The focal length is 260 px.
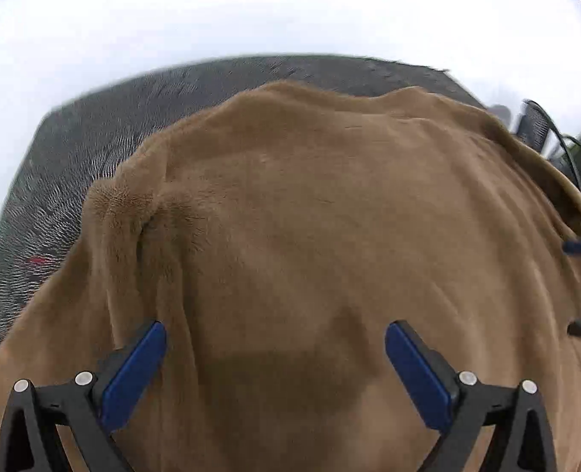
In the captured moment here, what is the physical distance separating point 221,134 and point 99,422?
0.600ft

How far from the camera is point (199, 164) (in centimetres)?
16.5

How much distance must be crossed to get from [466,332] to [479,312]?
0.074 feet

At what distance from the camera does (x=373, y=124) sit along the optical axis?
211mm

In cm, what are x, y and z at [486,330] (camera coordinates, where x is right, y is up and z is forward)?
(12.5, -5.8, 12.4)

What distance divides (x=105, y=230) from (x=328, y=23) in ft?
1.408

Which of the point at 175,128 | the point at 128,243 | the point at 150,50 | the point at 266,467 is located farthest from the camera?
the point at 150,50

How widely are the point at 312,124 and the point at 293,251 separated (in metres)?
0.118

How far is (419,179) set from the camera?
0.183 m

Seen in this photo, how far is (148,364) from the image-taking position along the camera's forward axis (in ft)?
0.269

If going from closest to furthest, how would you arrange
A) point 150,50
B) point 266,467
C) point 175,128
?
point 266,467, point 175,128, point 150,50

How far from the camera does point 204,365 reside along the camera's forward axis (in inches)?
4.04

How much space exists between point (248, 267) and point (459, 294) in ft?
0.419

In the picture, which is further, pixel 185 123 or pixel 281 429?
pixel 185 123

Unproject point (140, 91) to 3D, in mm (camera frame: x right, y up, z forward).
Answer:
(-192, 193, 262)

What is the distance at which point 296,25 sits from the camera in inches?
12.24

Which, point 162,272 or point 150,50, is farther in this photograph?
point 150,50

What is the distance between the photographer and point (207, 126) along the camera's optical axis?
174 millimetres

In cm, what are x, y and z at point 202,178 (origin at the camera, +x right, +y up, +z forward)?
(-5.6, 3.7, 15.7)

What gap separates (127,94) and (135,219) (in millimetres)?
257

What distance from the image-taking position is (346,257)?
139 mm

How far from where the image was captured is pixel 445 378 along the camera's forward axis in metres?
0.062

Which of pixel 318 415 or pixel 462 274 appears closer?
pixel 318 415
